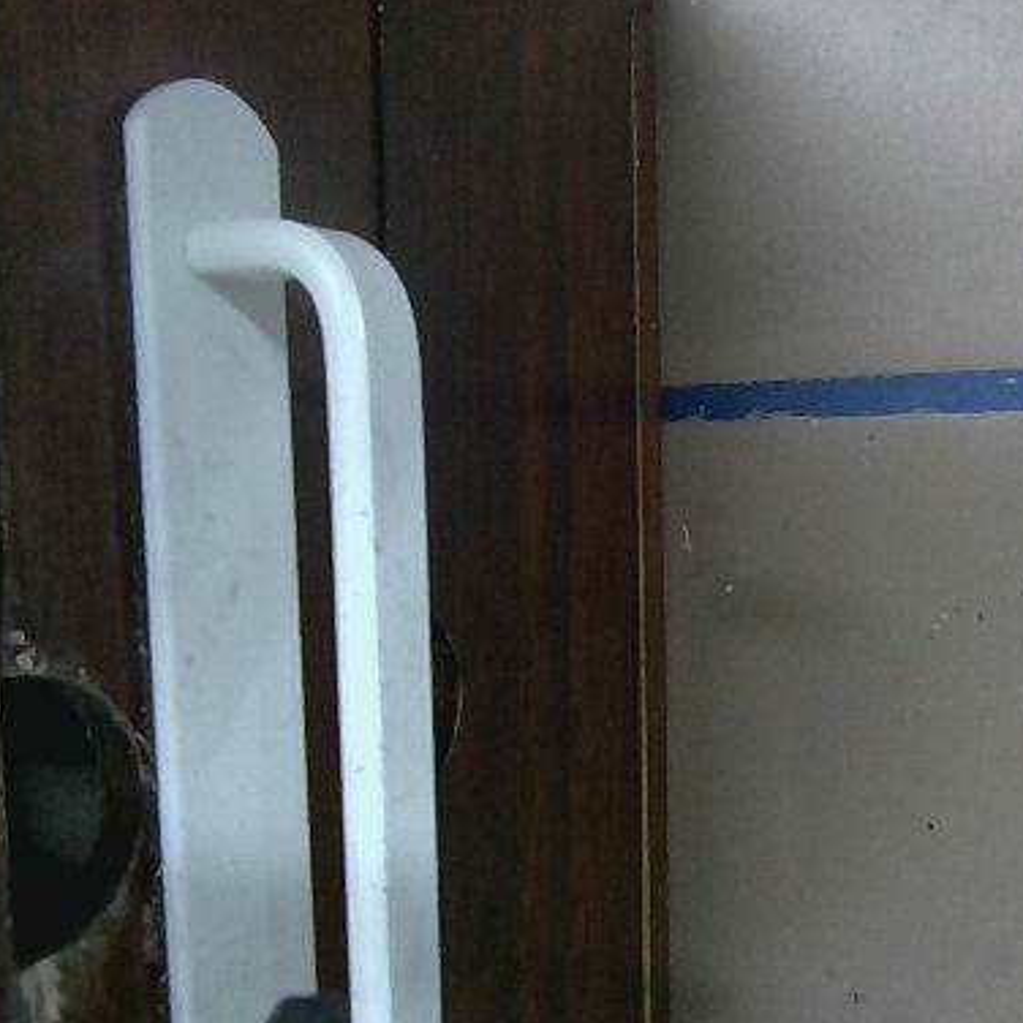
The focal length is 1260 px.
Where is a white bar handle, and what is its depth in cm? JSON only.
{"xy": [210, 240], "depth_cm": 17.8}
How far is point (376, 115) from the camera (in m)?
0.225
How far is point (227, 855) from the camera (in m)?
0.190
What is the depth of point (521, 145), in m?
0.268
